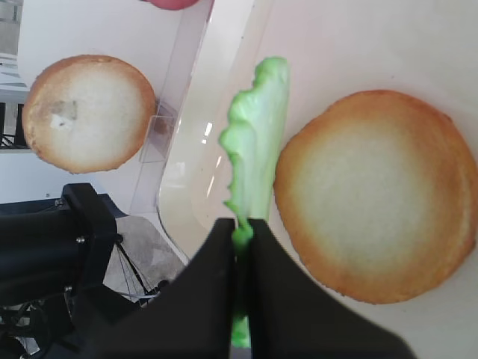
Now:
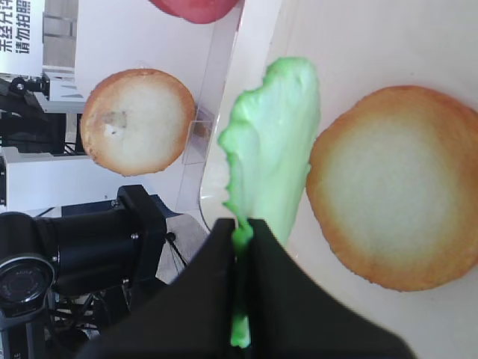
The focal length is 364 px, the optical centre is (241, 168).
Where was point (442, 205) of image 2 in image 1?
[419, 214]
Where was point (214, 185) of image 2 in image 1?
[173, 186]
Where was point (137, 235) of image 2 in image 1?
[83, 239]
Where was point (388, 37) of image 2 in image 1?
[367, 39]
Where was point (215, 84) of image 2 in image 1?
[179, 78]
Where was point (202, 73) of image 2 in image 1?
[164, 66]
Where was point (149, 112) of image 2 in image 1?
[103, 104]
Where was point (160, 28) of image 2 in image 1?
[118, 15]
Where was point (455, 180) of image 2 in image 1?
[434, 189]
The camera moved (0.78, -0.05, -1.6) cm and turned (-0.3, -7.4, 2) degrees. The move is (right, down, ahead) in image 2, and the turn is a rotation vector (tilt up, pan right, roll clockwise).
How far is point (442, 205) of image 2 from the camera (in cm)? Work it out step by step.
Match in image 1: (419, 214)
Lens distortion: small
With the camera's turn undone = (419, 214) rotated by (0.3, 7.4, -2) degrees = (483, 208)
Disparity in x = 483 - 442 = 41 px
Pixels from centre = 483 - 241 = 242 px
Depth = (focal length * move right - pixels from centre * move ahead) / disparity = (364 * 0.78 - 242 * (-1.6)) / 41 = (283.92 - (-387.2)) / 41 = 671.12 / 41 = 16.4 cm
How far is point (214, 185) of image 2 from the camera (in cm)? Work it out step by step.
Match in image 1: (173, 186)
Lens distortion: small
With the camera's turn undone = (173, 186) rotated by (0.3, 7.4, -2) degrees = (221, 185)
Disparity in x = 221 - 214 = 7 px, too small to triangulate
Depth ≈ 30.1 cm
